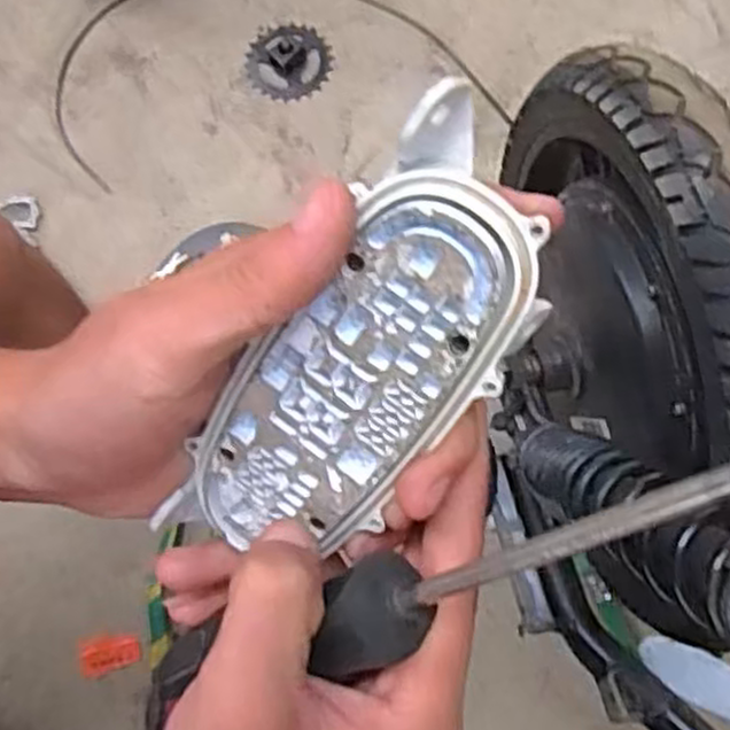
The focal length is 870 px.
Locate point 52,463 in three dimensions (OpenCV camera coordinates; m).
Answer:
(-0.079, 0.025, 0.220)

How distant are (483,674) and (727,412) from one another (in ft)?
1.297

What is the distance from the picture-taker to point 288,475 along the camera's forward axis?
232 mm

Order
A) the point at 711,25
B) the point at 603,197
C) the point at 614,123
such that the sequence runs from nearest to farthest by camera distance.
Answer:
the point at 614,123 → the point at 603,197 → the point at 711,25

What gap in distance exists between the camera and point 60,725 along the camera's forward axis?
0.741m

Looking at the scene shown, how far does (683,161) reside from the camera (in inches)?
16.78

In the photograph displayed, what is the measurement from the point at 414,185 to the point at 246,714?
12.8cm

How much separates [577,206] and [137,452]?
0.423 meters

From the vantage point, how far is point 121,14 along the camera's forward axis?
0.891 metres

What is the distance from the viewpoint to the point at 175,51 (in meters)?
0.892

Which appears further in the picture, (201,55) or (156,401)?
(201,55)

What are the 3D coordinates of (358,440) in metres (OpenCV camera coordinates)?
(-0.002, 0.019, 0.219)

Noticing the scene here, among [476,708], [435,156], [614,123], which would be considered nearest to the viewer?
[435,156]

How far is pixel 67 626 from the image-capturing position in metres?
0.755

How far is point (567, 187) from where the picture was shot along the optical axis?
58.4 centimetres

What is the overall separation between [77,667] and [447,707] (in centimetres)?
61.3

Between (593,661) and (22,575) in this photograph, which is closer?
(593,661)

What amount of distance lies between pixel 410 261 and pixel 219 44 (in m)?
0.779

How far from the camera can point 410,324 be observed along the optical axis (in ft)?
0.665

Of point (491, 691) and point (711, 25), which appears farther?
point (711, 25)

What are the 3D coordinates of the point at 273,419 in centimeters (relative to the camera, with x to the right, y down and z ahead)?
(-2.4, 1.4, 22.6)

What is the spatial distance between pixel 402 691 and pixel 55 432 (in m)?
0.109

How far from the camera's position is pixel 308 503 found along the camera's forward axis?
234 mm
